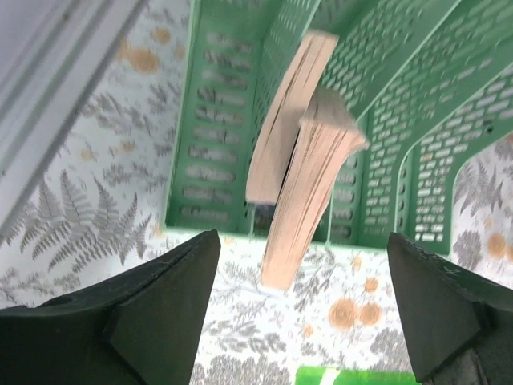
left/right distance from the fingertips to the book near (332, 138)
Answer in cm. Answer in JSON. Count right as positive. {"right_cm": 1.8}
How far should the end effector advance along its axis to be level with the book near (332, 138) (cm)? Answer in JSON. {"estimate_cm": 8.5}
